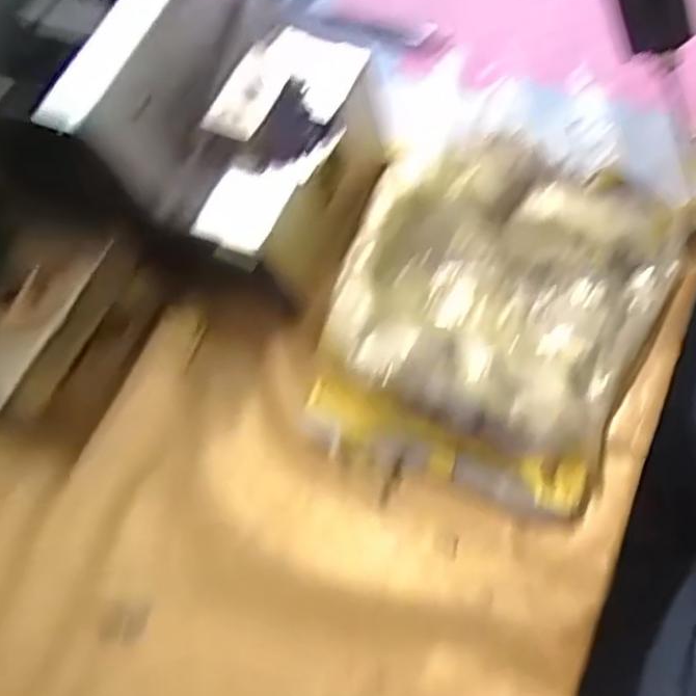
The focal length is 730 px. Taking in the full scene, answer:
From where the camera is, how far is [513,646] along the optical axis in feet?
1.10

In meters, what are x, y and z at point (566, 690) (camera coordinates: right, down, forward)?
(0.102, 0.160, 0.319)

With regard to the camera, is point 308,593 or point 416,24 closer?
point 308,593

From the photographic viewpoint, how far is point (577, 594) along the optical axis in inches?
13.26

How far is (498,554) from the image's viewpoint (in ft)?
1.16

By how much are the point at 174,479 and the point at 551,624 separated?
0.698 ft

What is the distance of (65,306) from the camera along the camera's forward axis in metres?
0.42

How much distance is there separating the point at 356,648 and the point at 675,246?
0.904 feet

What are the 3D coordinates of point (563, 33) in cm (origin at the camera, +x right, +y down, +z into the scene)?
(15.2, -21.9, 49.8)

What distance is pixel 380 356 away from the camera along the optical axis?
357 millimetres

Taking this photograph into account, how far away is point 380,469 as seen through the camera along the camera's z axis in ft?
1.25

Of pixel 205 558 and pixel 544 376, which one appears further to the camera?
pixel 205 558

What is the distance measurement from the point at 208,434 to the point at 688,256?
28.8 centimetres

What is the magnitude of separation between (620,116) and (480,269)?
0.503ft

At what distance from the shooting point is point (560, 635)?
331 millimetres

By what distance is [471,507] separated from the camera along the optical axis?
36.3 centimetres

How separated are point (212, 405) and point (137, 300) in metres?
0.07

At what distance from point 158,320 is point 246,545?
0.477ft

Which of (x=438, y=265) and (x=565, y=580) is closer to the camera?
(x=565, y=580)

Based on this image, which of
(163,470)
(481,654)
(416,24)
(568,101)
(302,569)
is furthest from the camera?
(416,24)

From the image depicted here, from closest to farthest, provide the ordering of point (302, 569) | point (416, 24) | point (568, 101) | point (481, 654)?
point (481, 654) < point (302, 569) < point (568, 101) < point (416, 24)

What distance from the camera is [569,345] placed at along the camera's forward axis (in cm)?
37.3

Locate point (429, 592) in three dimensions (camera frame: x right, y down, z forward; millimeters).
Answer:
(42, 122, 357)
